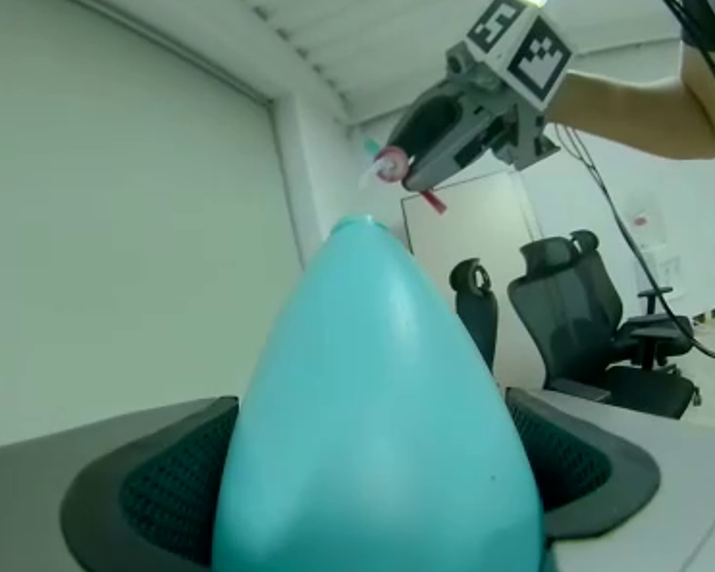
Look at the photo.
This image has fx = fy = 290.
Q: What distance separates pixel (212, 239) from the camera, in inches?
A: 52.1 inches
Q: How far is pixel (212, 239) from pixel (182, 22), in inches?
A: 45.7 inches
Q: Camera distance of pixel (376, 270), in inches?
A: 3.9 inches
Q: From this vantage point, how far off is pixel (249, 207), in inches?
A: 62.8 inches
